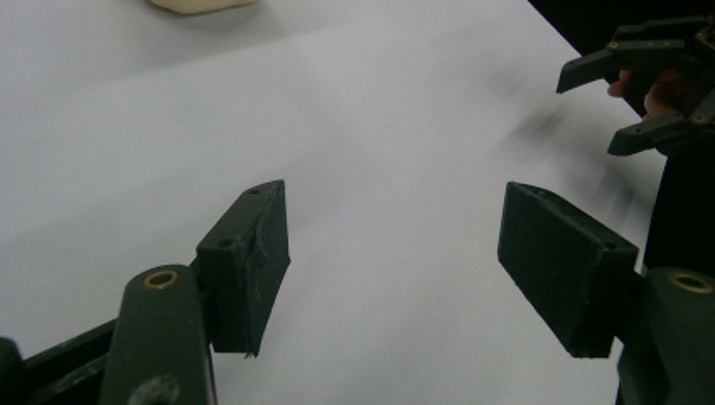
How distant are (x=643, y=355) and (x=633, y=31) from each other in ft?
1.063

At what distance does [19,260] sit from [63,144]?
49mm

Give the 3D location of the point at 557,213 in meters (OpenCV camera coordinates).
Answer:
(0.046, 0.003, 0.083)

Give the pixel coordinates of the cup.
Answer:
(203, 5)

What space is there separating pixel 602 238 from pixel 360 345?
0.387 feet

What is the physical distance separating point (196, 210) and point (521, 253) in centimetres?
12.9

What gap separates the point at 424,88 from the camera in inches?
10.93

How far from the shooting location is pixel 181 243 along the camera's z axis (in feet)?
0.488

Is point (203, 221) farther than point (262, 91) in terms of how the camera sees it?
No

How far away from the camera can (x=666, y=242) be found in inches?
13.16

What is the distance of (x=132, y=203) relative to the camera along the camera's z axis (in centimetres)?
14.7

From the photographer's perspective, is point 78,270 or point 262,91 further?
point 262,91

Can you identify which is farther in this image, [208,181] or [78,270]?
[208,181]

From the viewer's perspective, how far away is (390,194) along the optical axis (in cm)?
21.3

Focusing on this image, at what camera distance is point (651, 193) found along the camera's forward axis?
1.206ft

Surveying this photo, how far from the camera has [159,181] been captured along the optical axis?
15.6 cm

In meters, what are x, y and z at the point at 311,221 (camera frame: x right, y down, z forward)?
(-0.022, 0.010, 0.181)

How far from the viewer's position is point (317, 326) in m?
0.159
